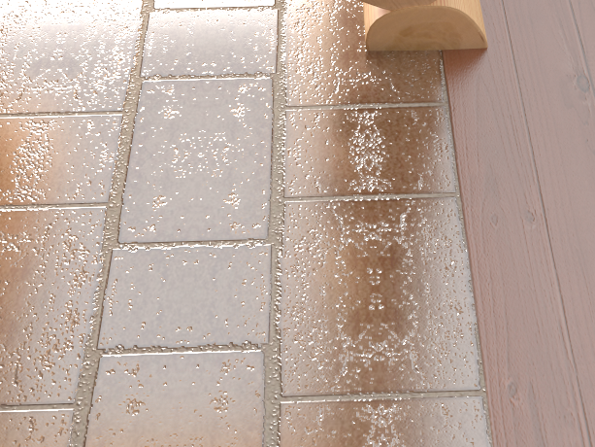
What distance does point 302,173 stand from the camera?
2.09 metres

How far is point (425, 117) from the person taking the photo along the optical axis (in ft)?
7.15

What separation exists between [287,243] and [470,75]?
0.71 metres

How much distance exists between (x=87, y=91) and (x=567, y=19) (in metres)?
1.31

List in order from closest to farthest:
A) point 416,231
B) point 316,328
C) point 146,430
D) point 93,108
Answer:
point 146,430, point 316,328, point 416,231, point 93,108

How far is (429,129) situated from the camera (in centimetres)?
215

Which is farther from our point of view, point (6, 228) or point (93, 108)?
point (93, 108)

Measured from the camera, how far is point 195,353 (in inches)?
70.9

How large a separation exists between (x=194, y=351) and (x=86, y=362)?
8.7 inches

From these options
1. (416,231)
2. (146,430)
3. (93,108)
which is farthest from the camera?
(93,108)

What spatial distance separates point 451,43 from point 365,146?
1.38 feet

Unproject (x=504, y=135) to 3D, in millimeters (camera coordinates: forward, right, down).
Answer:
(2127, 514, -219)

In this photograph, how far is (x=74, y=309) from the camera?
74.3 inches

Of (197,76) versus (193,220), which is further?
(197,76)

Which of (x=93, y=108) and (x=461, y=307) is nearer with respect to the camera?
(x=461, y=307)

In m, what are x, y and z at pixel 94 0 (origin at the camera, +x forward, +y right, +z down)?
(2.53, -0.57, -0.63)

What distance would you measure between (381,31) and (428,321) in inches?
33.7

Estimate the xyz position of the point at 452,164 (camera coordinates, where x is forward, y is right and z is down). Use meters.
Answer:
(2.08, 0.38, -0.14)

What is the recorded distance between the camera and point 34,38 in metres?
2.44

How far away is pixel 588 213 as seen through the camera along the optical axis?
1.96 m

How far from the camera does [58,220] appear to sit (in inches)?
80.4

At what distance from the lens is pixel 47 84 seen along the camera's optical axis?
91.6 inches

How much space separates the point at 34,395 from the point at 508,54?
1.46m
